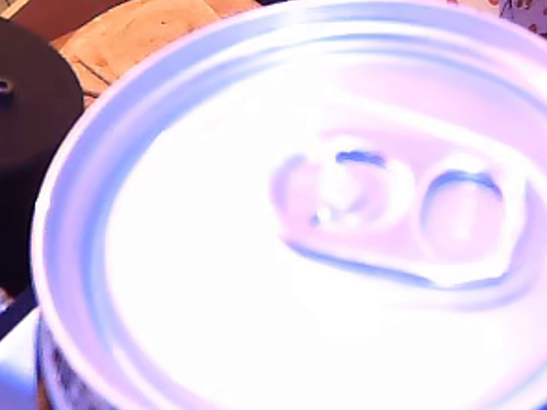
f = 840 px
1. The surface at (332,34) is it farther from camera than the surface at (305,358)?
Yes.
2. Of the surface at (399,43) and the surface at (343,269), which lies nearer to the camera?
The surface at (343,269), by the look of it.
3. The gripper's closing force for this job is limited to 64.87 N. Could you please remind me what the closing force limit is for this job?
64.87 N
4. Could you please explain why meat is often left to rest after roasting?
Resting helps the meat keep more of its juices when it is cut.
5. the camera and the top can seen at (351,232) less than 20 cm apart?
Yes.
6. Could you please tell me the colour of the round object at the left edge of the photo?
Black or very dark brown
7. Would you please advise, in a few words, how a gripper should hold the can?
Gently by its sides, kept upright
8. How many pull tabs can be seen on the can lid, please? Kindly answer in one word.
One
